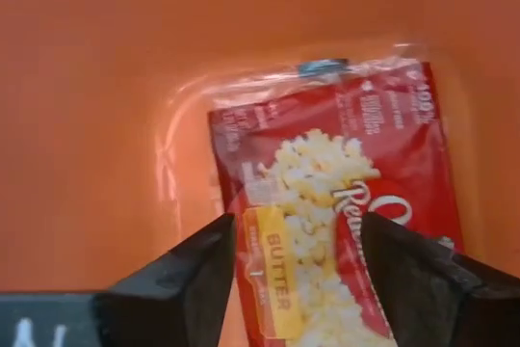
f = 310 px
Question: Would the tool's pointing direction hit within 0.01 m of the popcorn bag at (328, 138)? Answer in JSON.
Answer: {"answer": false}

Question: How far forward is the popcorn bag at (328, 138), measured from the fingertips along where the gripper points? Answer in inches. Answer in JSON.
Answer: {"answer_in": 1.5}

